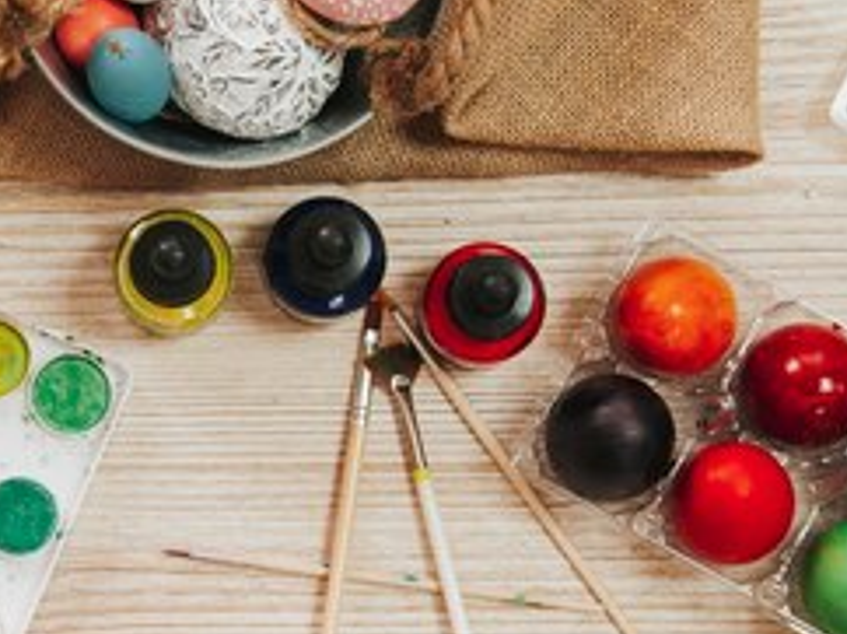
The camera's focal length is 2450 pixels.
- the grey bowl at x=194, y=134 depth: 82 centimeters
